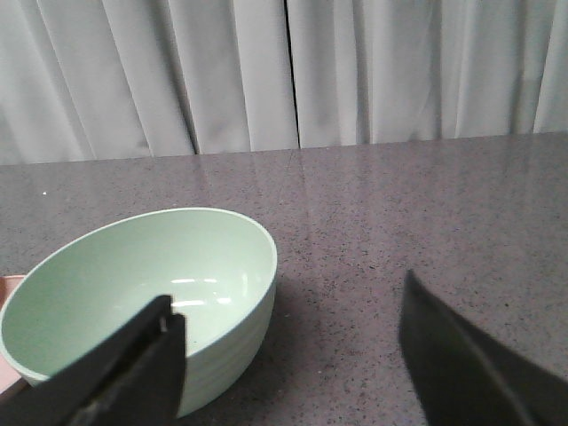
The left/right gap between the gripper fingers and the bowl @ (209, 257) measures 3 in to the left.
In the pointing direction, the distance still to close between the jaws and the bowl @ (209, 257) is 11 in.
